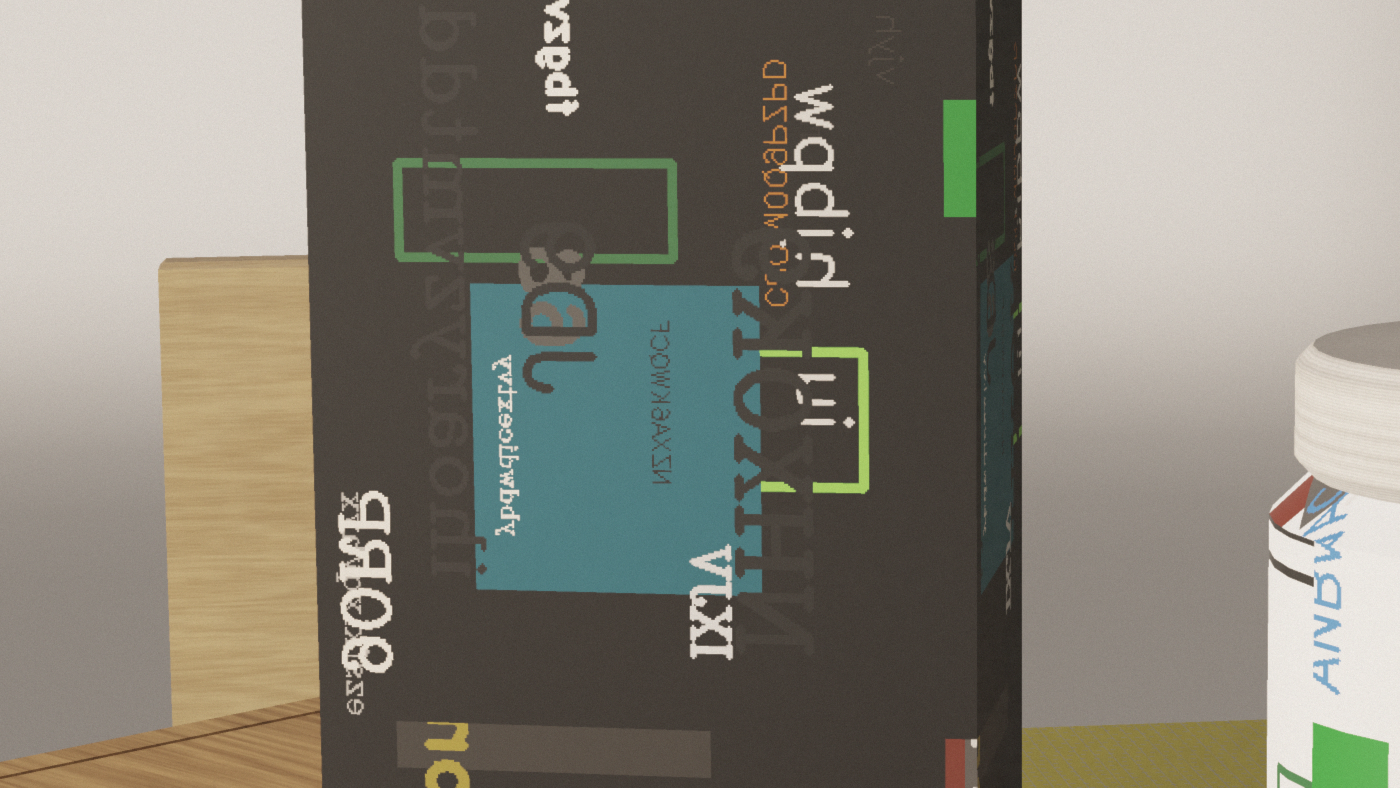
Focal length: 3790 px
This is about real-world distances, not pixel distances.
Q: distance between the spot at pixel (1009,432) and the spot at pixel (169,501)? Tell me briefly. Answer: I get 66.1 in.
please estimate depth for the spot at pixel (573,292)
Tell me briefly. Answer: Looks like 22.8 in.
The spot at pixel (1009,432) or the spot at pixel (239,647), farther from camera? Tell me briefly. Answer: The more distant is the spot at pixel (239,647).
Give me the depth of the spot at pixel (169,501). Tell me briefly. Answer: I'd say 88.6 in.
